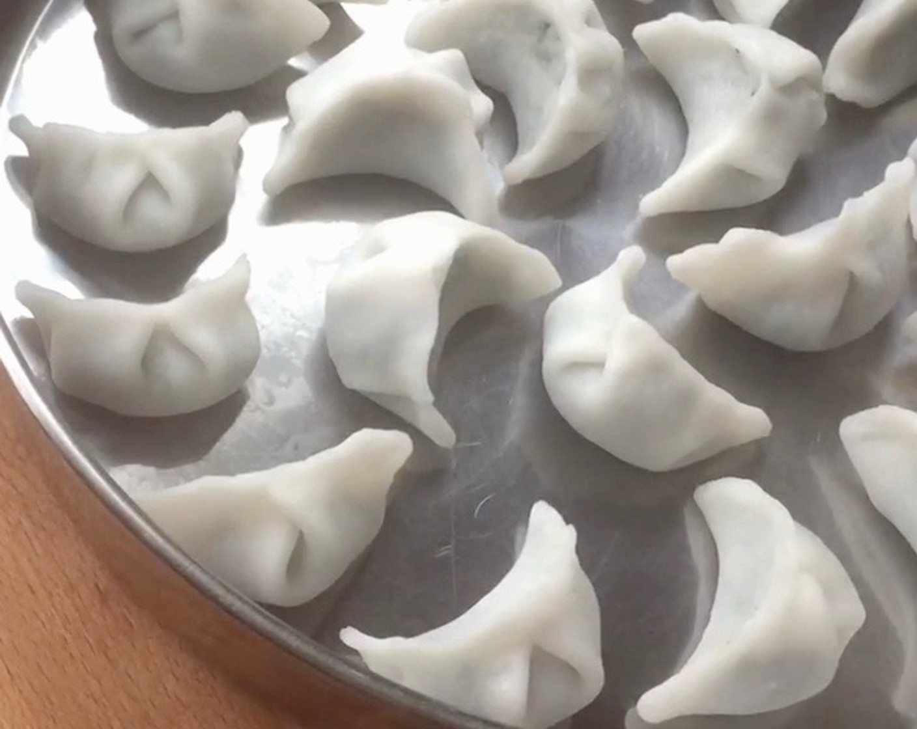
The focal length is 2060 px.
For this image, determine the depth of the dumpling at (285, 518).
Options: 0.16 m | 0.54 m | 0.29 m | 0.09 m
0.54 m
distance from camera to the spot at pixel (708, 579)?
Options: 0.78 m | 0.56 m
0.56 m
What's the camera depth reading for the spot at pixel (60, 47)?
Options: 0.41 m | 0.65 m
0.65 m
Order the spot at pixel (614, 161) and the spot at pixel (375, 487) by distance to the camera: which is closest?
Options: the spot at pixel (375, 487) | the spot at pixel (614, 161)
the spot at pixel (375, 487)
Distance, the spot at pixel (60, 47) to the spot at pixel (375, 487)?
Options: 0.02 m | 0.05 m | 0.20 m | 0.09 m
0.20 m
